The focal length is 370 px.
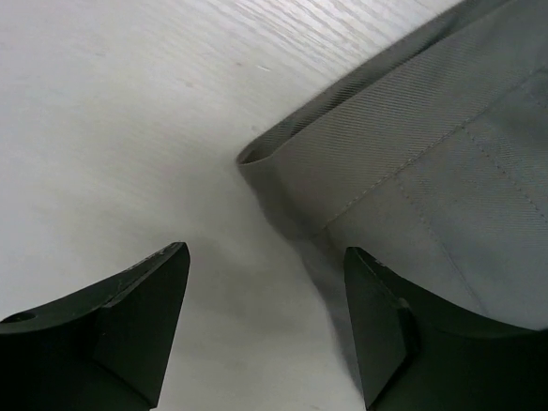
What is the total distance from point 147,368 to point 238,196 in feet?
0.340

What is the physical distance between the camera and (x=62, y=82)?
17.7 centimetres

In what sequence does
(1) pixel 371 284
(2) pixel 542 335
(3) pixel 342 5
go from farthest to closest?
1. (3) pixel 342 5
2. (1) pixel 371 284
3. (2) pixel 542 335

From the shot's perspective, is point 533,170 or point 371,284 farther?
point 533,170

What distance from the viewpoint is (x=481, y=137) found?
0.176m

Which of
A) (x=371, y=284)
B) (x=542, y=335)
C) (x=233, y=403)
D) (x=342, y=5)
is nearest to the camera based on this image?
(x=542, y=335)

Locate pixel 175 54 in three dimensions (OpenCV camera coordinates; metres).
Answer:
(-0.046, -0.070, 0.174)

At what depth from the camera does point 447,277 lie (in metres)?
0.188

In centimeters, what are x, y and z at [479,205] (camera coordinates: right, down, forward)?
(10.2, 0.0, 17.9)

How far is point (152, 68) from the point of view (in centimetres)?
17.6

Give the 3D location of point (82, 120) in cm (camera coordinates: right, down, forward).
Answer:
(-9.4, -4.1, 18.2)

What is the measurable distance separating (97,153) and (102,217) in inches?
1.34

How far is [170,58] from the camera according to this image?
175 millimetres

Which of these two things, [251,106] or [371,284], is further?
[251,106]

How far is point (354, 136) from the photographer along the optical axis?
176mm

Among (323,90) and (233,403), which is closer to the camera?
(323,90)

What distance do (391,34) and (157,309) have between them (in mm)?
157

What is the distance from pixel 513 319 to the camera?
0.195 meters

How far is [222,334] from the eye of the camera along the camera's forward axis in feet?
0.725

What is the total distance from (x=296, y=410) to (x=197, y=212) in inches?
5.92

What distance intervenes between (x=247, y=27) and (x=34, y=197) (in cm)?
13.9

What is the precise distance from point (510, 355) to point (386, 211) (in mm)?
141

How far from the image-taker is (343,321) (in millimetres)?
219
